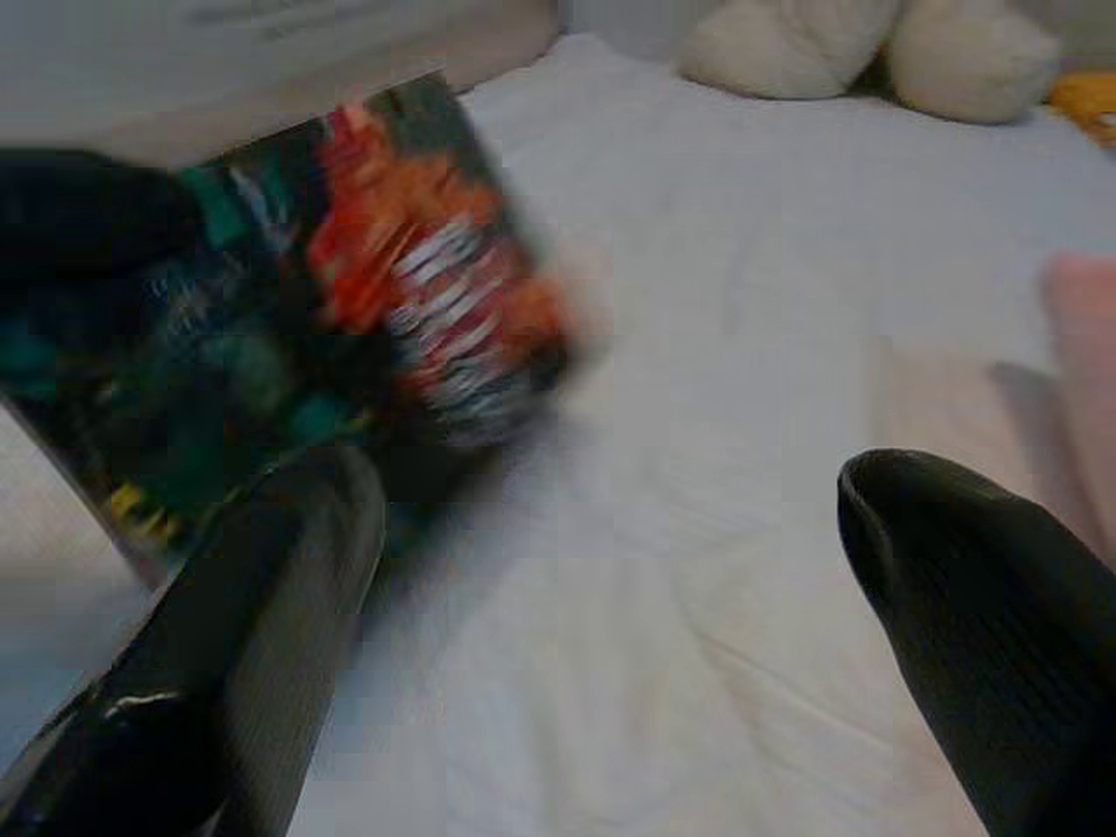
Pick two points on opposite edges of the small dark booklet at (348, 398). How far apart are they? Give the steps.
Real size ≈ 12.6 cm
Edge pixels: (202, 210), (437, 512)
Size in pixels = sqrt((437 - 202)^2 + (512 - 210)^2) = 383 px
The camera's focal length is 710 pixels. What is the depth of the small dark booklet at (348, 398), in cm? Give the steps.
Depth = focal length * real size / size in pixels = 710 * 12.6 / 383 = 23.4 cm
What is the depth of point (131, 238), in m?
0.175
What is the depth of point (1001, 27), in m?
0.862
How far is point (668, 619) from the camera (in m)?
0.277
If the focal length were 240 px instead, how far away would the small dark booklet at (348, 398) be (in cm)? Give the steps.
Depth = focal length * real size / size in pixels = 240 * 12.6 / 383 = 7.9 cm
